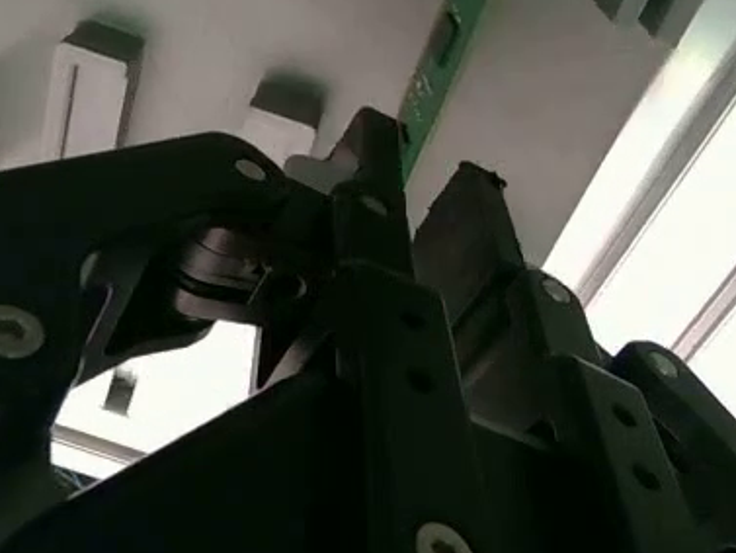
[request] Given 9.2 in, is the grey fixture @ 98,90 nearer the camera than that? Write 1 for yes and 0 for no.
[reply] 1
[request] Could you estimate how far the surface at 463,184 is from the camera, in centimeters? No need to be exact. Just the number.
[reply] 15
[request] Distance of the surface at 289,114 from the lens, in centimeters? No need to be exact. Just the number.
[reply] 19
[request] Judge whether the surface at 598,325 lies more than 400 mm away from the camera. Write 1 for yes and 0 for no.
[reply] 0
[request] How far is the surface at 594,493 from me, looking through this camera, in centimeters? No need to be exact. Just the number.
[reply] 8
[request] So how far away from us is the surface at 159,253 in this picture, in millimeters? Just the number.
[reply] 101
